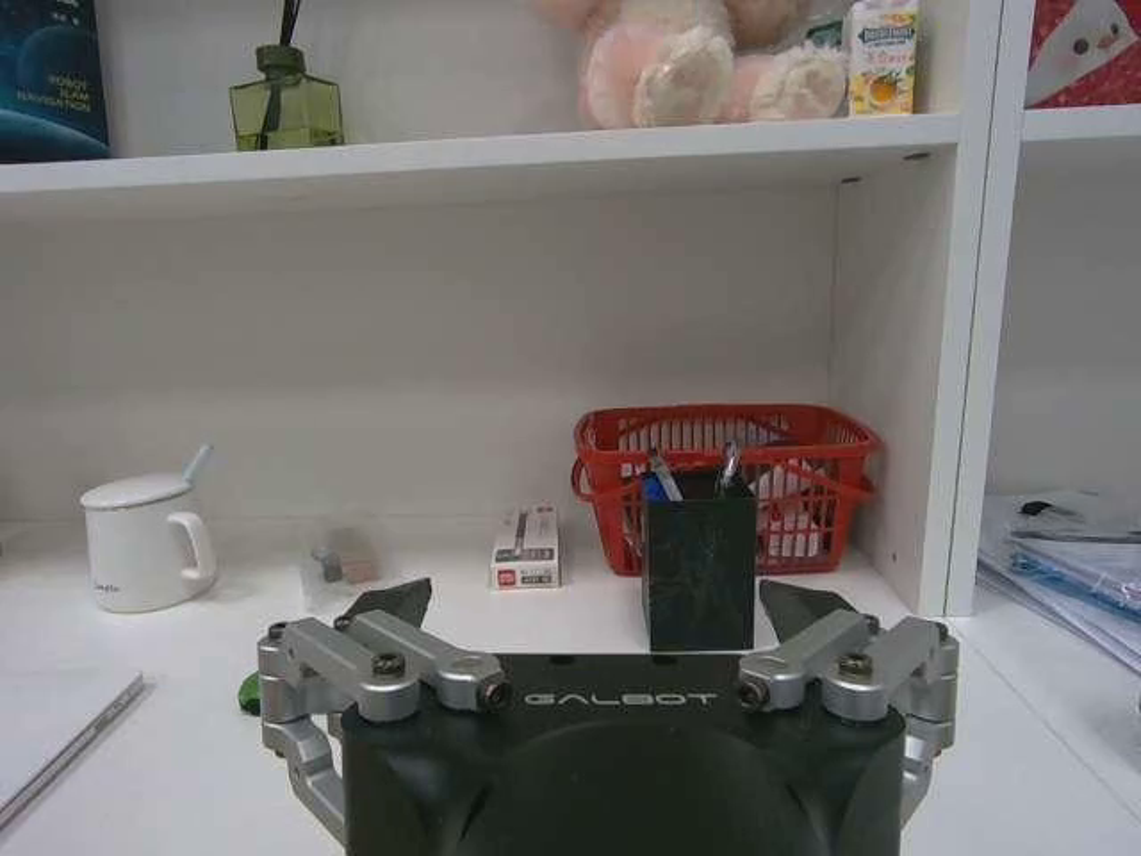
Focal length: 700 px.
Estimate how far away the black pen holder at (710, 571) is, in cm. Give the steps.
Real size ≈ 7.4 cm
Edges: (644, 571), (755, 571)
Size in pixels = 755 − 644 = 111 px
Distance = focal length × real size / size in pixels = 700 × 7.4 / 111 = 46.7 cm
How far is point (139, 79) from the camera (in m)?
0.68
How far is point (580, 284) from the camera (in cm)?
70.3
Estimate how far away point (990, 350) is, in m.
0.46
